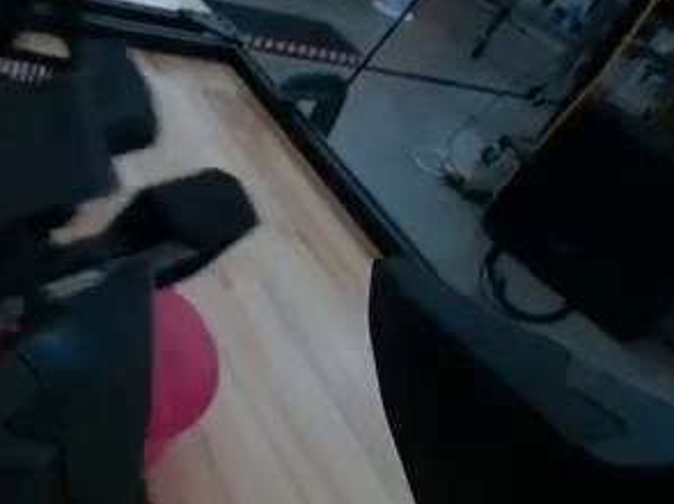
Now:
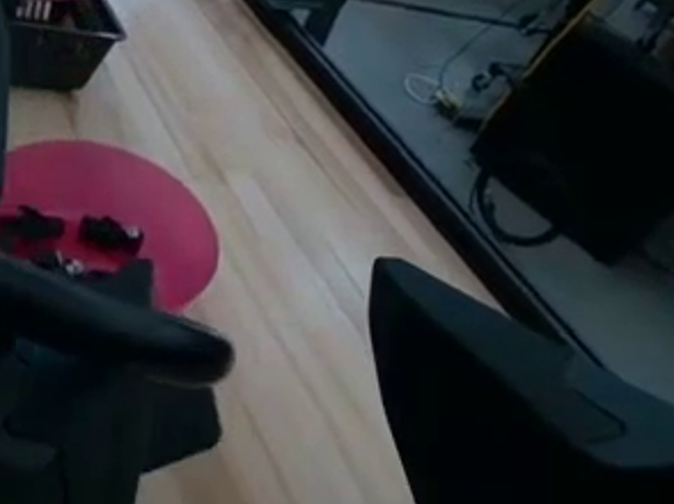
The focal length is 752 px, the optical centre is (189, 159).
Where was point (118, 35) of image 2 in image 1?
hidden
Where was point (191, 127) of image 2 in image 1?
hidden
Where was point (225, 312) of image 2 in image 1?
[226, 431]
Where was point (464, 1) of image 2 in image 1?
[472, 72]
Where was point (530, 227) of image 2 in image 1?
[543, 304]
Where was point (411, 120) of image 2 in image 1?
[418, 199]
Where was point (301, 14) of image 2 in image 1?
[307, 106]
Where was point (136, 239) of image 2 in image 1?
hidden
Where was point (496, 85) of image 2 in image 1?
[505, 158]
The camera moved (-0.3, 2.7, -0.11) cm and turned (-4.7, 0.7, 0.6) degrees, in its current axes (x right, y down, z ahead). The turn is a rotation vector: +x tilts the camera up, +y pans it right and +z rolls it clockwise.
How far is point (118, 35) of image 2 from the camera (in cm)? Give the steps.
Match in image 1: hidden, so can't triangulate
Depth ≈ 49.1 cm
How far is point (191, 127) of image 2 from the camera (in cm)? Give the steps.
Match in image 1: hidden, so can't triangulate
Depth ≈ 54.1 cm
